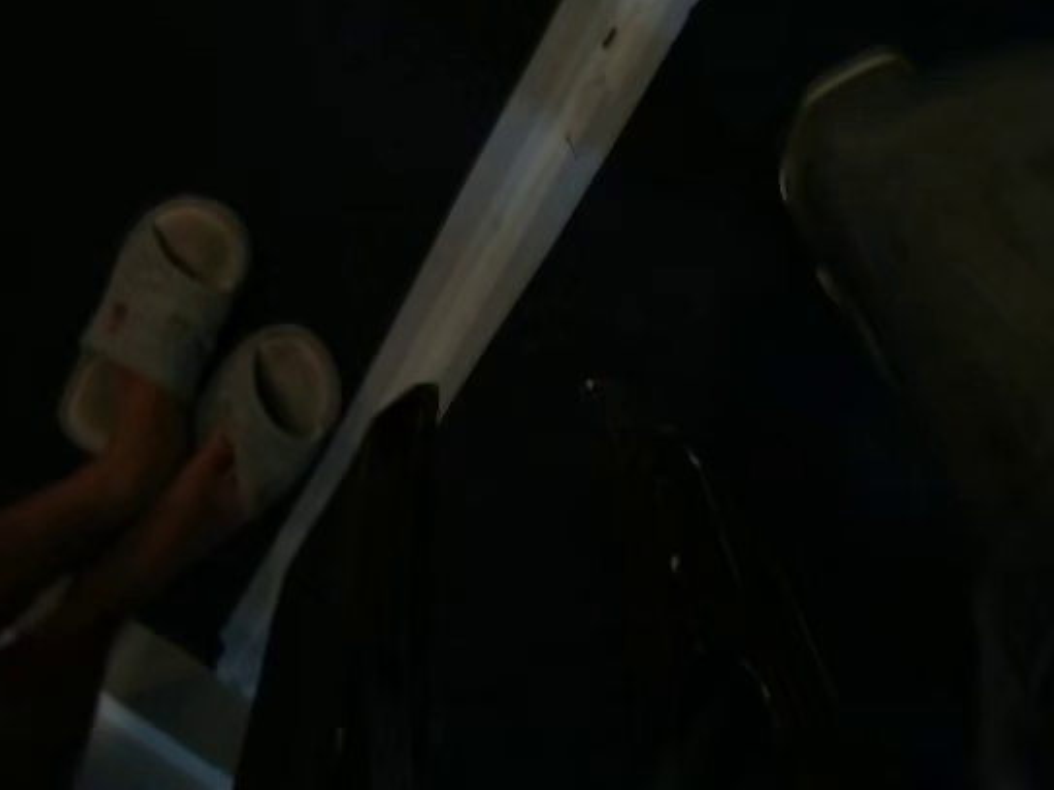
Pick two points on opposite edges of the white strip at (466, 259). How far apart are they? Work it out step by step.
True size ≈ 7.1 cm
Endpoints: (434, 242), (522, 289)
Size in the image = √((522 − 434)² + (289 − 242)²) = 100 px
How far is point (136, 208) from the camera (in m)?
0.614
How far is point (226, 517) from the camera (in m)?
0.608
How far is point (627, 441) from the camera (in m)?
0.090
